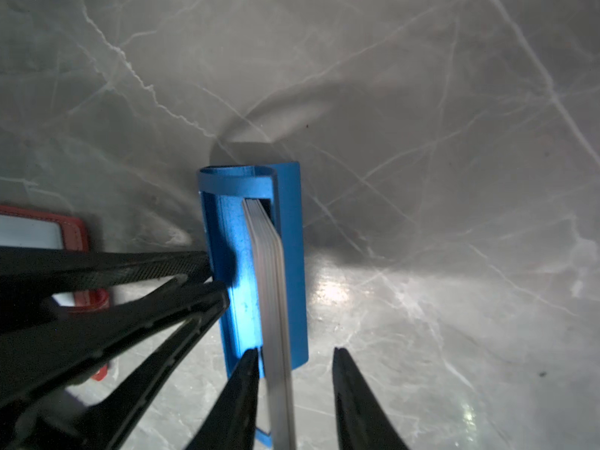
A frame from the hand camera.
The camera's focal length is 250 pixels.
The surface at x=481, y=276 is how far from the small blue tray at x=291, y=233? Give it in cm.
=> 9.0 centimetres
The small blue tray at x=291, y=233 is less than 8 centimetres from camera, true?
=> no
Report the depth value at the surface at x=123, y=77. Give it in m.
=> 0.112 metres
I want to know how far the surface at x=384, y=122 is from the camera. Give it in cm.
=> 10.5 centimetres
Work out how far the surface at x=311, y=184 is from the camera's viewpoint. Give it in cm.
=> 11.7 centimetres
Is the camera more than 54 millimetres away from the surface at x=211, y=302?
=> yes
